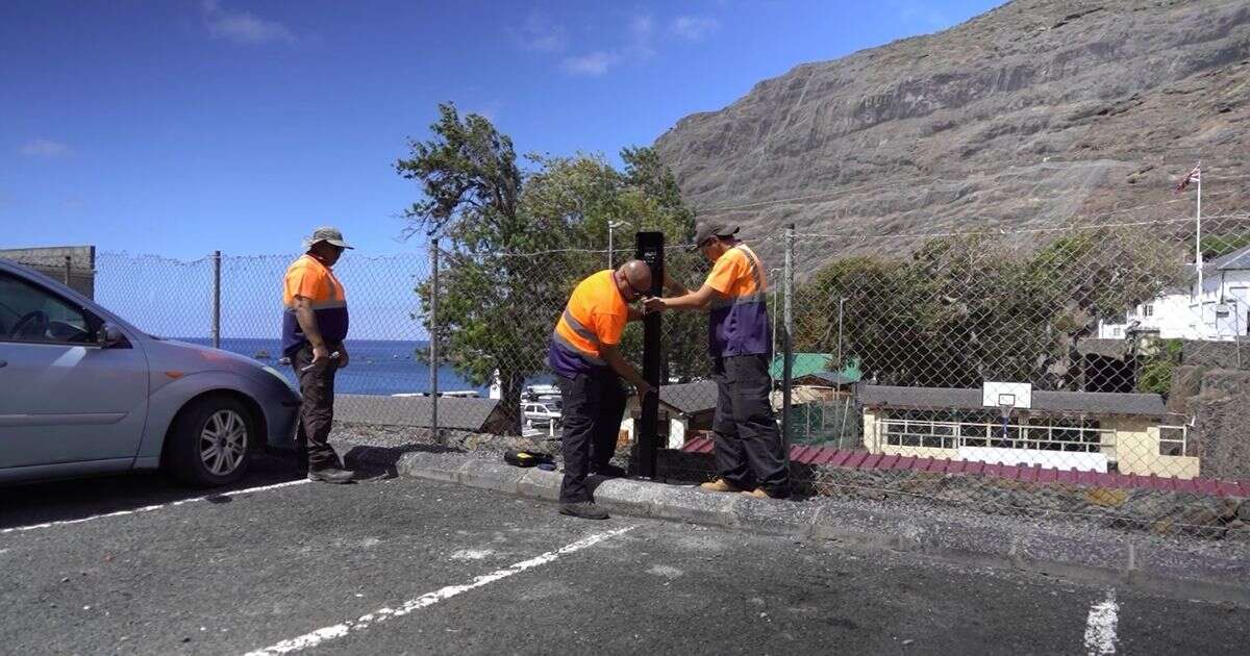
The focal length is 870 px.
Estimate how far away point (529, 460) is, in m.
6.730
